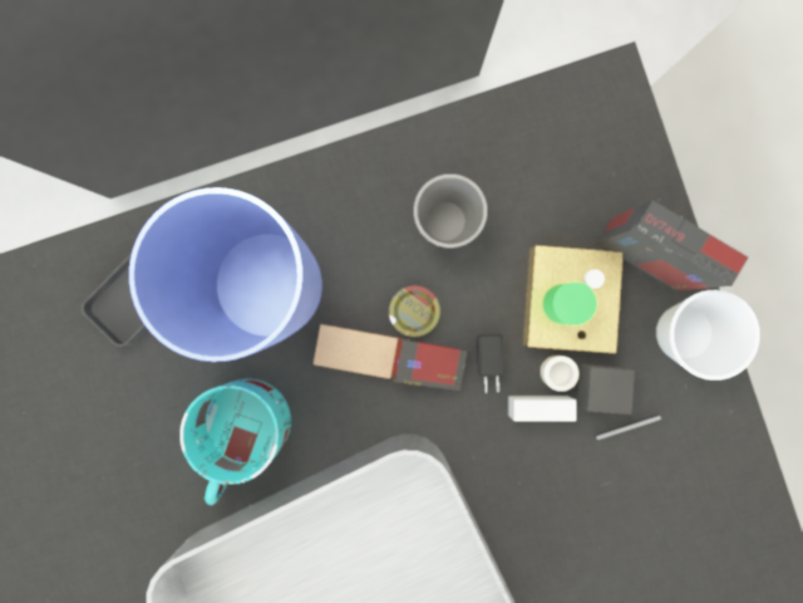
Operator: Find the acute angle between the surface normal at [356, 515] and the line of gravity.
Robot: about 0 deg
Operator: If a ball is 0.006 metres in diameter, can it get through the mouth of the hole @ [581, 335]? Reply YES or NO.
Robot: YES
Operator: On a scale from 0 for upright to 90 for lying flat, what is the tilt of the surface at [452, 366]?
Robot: about 67 deg
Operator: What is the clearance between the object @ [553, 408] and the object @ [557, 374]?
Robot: about 0.009 metres
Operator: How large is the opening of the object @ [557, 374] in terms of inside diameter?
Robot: about 0.027 metres
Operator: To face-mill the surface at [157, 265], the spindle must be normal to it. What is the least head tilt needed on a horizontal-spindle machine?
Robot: about 1 deg
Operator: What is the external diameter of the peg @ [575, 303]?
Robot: about 0.043 metres
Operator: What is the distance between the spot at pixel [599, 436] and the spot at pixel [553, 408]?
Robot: about 0.072 metres
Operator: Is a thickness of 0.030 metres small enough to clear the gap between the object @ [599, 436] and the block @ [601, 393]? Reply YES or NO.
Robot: NO
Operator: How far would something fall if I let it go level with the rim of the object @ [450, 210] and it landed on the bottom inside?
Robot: about 0.081 metres
